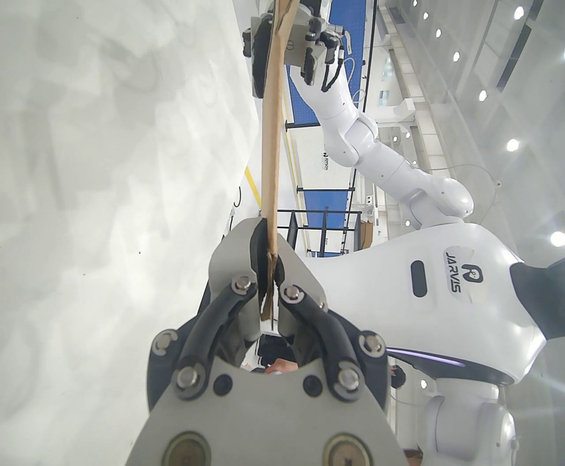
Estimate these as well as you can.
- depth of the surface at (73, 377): 7.4 in
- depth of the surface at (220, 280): 3.8 in
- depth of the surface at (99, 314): 8.5 in
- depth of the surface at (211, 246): 17.5 in
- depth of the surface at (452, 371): 12.9 in
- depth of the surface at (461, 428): 11.5 in
